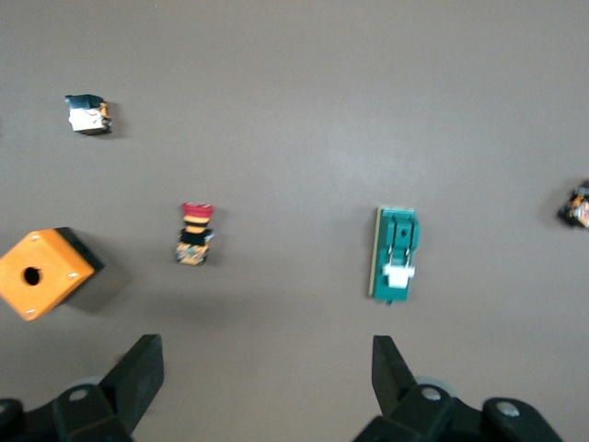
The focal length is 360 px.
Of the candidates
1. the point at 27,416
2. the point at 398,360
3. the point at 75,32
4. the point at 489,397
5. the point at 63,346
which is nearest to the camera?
the point at 27,416

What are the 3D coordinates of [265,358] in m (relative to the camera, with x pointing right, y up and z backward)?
(-0.043, -0.181, -0.481)

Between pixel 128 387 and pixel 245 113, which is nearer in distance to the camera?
pixel 128 387

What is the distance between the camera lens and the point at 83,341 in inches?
18.30

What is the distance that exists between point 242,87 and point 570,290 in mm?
529

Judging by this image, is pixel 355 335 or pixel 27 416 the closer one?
pixel 27 416

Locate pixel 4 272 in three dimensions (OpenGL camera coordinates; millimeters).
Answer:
(-324, -52, -391)

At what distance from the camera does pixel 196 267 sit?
465 mm

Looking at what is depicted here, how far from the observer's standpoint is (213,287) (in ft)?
1.539

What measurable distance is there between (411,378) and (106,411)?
92 mm

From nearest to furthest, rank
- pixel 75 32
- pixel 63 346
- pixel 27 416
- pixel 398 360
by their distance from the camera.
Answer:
1. pixel 27 416
2. pixel 398 360
3. pixel 75 32
4. pixel 63 346

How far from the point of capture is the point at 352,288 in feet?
1.577

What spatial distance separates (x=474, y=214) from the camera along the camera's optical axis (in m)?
0.482

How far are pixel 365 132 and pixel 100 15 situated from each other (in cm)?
35.8

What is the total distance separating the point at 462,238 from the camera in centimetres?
48.4

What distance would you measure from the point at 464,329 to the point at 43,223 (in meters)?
0.576

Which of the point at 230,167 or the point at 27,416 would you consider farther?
the point at 230,167

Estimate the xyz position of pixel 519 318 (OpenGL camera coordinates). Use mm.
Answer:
(313, -131, -498)

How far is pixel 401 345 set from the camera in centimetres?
49.1

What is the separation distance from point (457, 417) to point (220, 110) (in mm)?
428

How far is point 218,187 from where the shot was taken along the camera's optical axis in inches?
18.07

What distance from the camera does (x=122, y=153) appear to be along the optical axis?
0.448 metres

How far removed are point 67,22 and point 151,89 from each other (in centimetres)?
12.5
